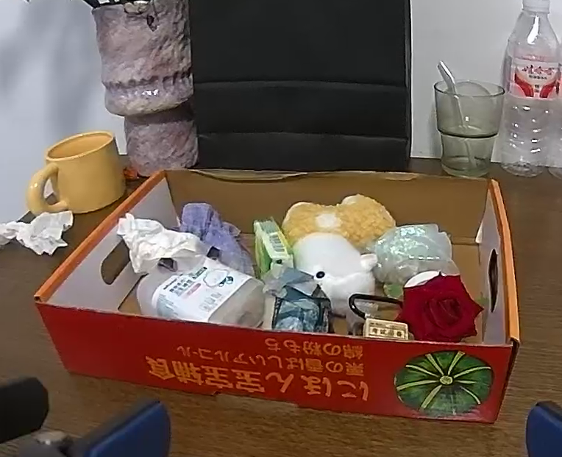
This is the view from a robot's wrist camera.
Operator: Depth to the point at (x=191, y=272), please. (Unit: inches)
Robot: 16.8
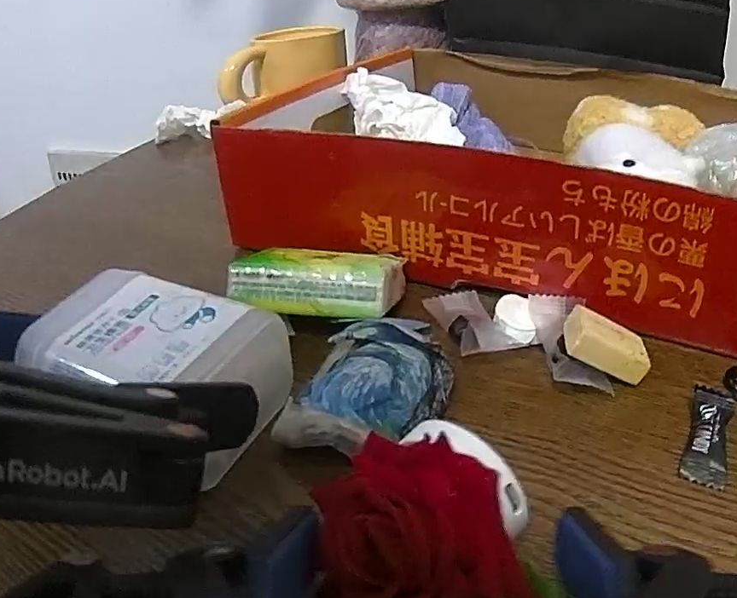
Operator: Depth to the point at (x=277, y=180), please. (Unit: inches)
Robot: 12.1
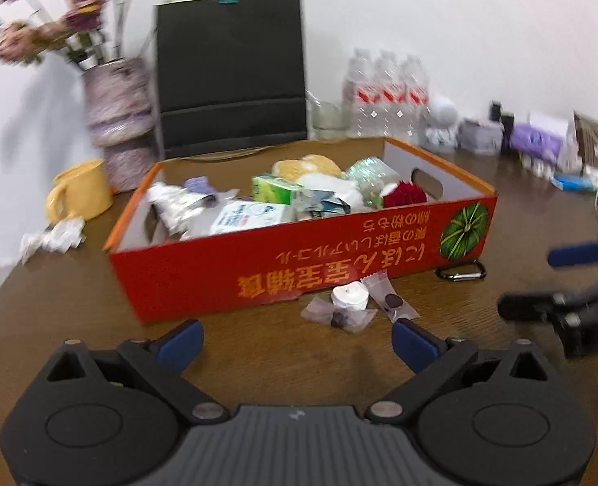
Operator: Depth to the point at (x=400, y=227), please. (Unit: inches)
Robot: 8.9
